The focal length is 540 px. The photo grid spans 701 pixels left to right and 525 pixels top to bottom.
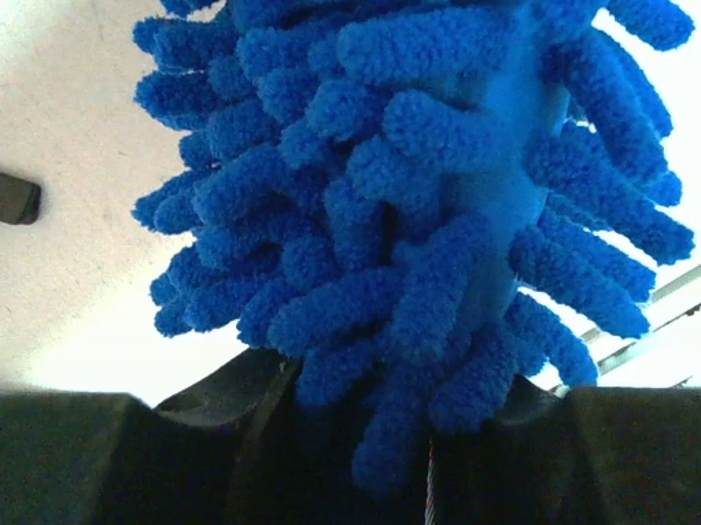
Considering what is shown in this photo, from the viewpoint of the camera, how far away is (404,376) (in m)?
0.08

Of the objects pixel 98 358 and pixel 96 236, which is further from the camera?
pixel 98 358

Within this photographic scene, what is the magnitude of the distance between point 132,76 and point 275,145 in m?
0.17

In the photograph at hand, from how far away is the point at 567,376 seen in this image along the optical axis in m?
0.09

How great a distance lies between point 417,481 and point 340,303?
3.1cm

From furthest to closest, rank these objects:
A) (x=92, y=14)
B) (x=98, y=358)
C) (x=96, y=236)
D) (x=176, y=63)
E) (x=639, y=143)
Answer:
(x=98, y=358) > (x=96, y=236) > (x=92, y=14) > (x=176, y=63) > (x=639, y=143)

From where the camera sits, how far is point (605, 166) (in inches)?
3.13

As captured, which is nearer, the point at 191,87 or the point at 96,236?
the point at 191,87

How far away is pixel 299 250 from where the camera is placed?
89mm

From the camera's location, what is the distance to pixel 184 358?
0.27 meters

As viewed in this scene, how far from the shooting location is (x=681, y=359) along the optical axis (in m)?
0.23

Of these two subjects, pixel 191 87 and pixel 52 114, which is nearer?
pixel 191 87

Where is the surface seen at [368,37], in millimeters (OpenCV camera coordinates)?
(2, -30, 69)

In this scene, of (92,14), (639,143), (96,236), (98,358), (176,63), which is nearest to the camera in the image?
(639,143)

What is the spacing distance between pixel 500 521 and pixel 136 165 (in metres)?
0.22

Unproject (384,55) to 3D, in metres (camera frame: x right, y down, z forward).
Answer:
(0.005, -0.027, 0.070)

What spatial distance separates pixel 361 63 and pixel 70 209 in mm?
223

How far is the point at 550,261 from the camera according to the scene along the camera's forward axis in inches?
3.34

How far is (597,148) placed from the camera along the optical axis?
0.08 m

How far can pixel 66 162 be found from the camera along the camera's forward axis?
24.4cm

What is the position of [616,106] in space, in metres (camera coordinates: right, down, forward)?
(0.038, -0.022, 0.074)

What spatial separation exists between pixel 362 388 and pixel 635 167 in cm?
5.4

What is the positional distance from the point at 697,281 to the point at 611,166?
0.594ft
